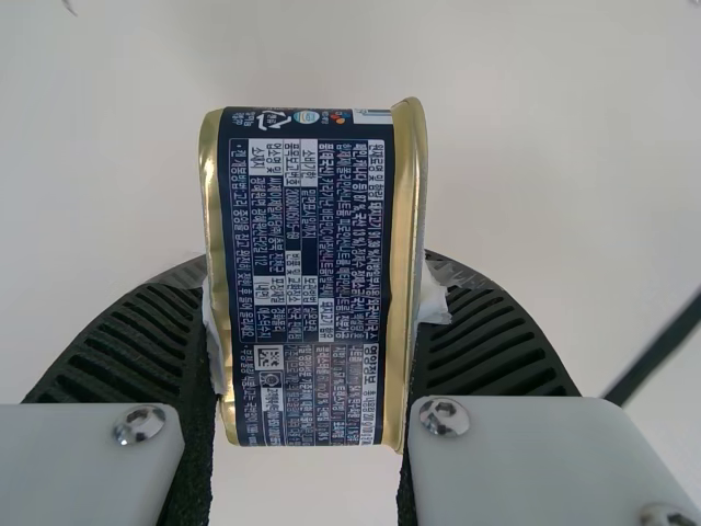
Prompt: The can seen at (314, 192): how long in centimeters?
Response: 7.7 cm.

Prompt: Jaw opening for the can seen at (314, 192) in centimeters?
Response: 4.4 cm.

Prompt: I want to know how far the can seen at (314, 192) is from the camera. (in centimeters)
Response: 8.7 cm.

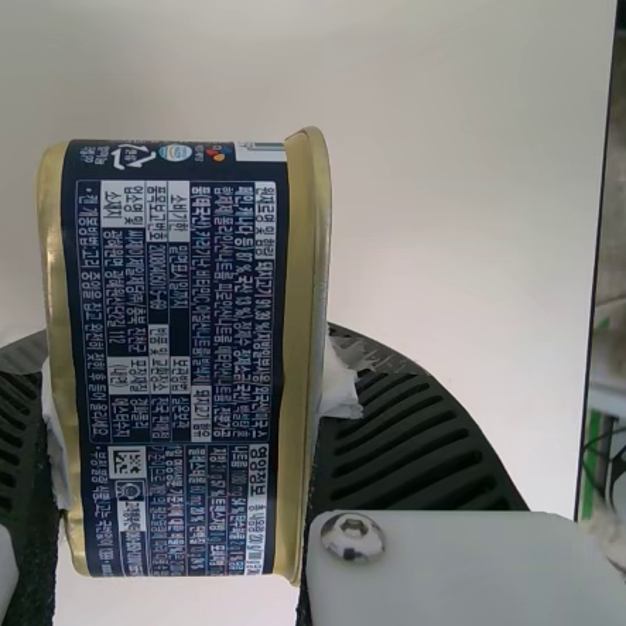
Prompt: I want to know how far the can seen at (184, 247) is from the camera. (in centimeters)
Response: 8.7 cm.

